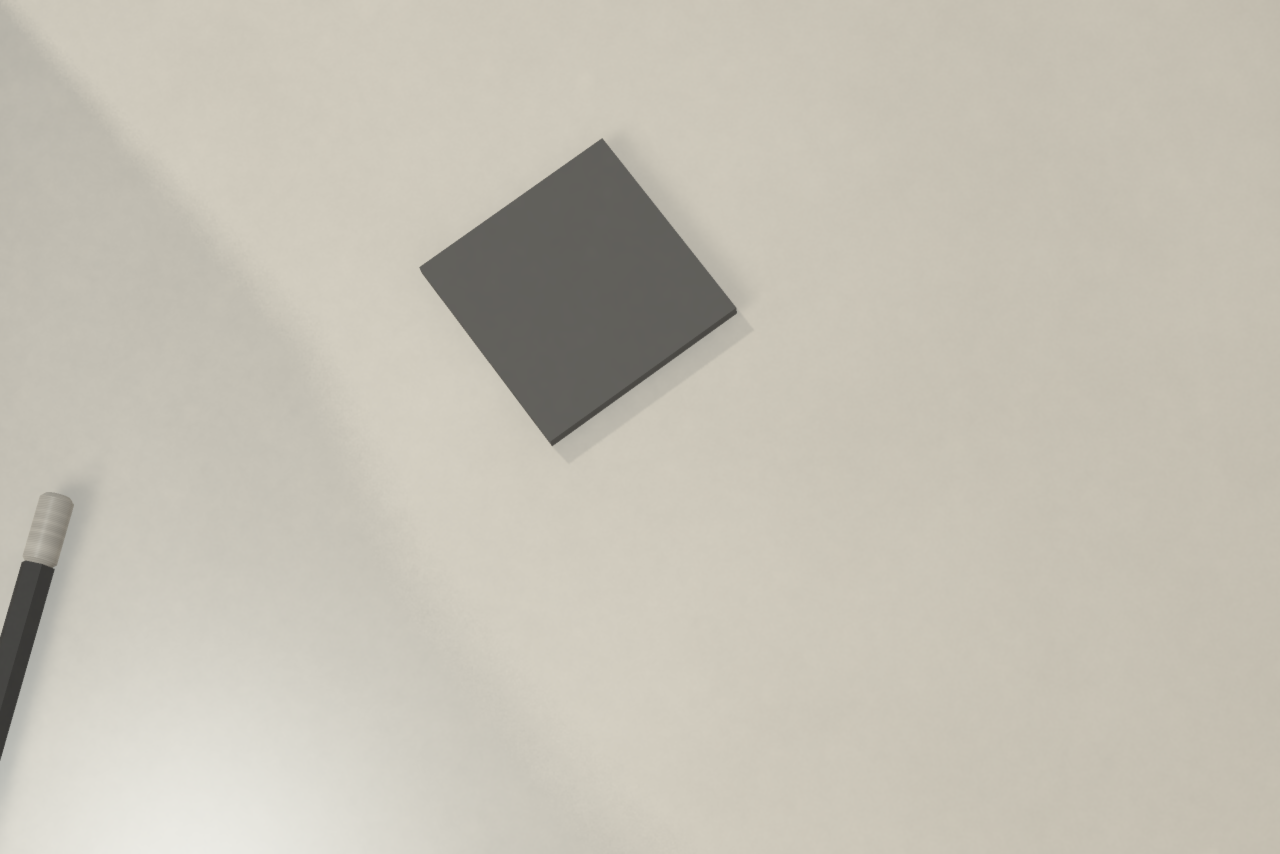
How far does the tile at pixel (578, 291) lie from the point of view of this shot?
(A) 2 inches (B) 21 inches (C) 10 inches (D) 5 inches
(B)
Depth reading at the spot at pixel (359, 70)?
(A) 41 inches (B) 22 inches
(B)
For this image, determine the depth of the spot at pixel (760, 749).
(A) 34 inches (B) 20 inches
(B)
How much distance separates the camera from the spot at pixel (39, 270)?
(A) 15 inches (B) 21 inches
(B)
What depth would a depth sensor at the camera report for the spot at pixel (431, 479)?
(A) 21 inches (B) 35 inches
(A)
